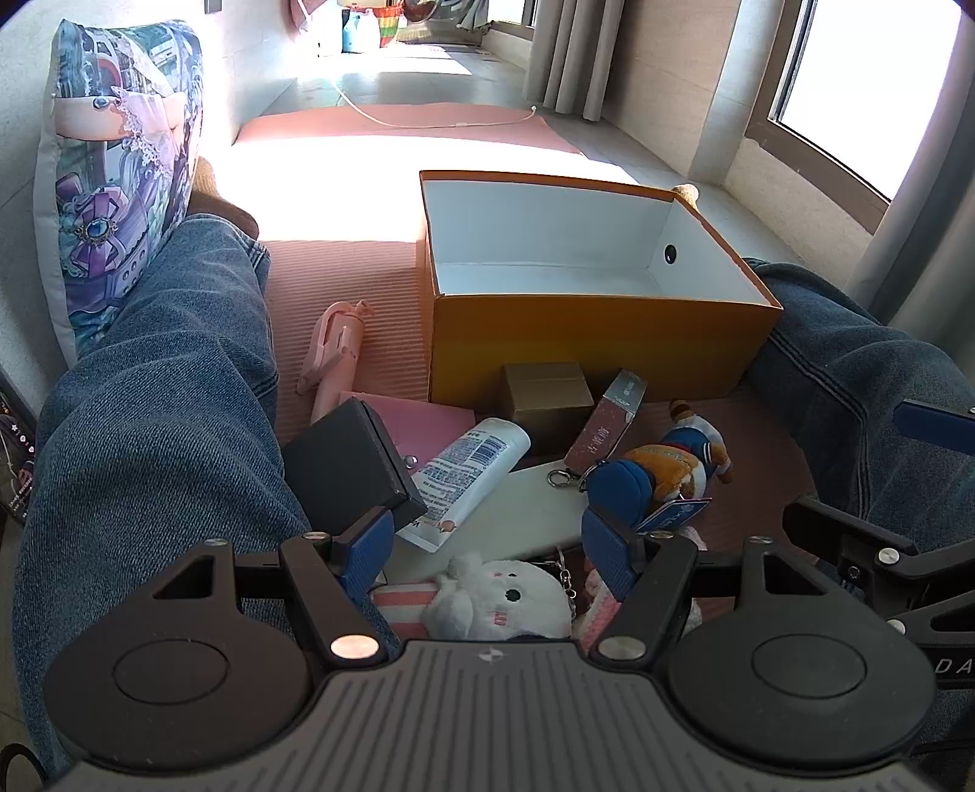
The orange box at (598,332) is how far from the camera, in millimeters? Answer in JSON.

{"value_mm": 308}

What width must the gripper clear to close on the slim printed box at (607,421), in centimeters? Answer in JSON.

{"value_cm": 2.4}

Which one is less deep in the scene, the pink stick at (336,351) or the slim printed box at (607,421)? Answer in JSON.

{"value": "slim printed box"}

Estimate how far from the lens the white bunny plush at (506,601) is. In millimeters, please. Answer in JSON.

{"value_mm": 210}

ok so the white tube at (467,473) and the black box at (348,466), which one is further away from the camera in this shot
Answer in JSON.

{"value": "white tube"}

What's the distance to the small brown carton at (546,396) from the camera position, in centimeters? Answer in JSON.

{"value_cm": 30.6}

